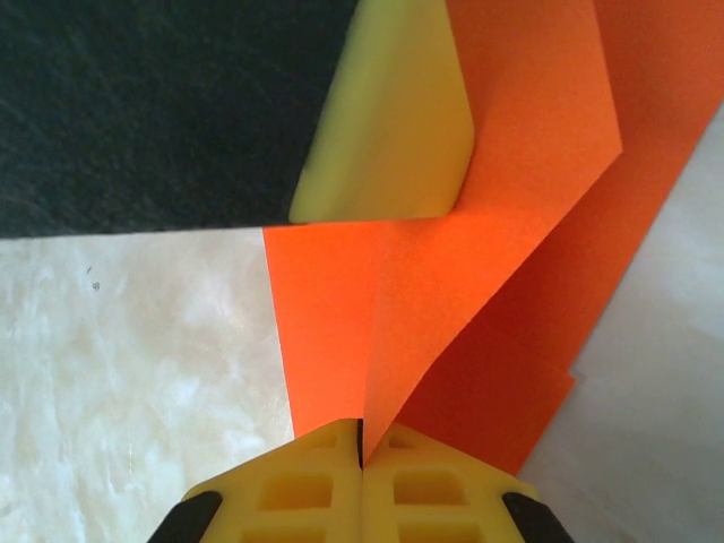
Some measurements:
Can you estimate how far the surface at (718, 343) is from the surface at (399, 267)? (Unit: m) approximately 0.059 meters
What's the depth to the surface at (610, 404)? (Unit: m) approximately 0.085 meters
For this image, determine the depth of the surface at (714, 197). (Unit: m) approximately 0.083 meters
